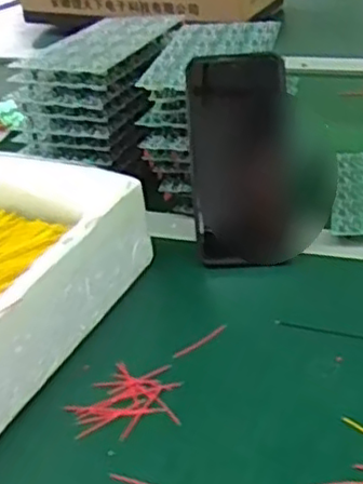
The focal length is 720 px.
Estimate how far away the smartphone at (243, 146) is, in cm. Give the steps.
Edges: (235, 54), (245, 265)
Real span across the view ≈ 17.3 cm
Span in pixels = √((245 - 235)² + (265 - 54)²) = 211 px
Depth = focal length · real span / span in pixels = 720 · 17.3 / 211 = 59.0 cm
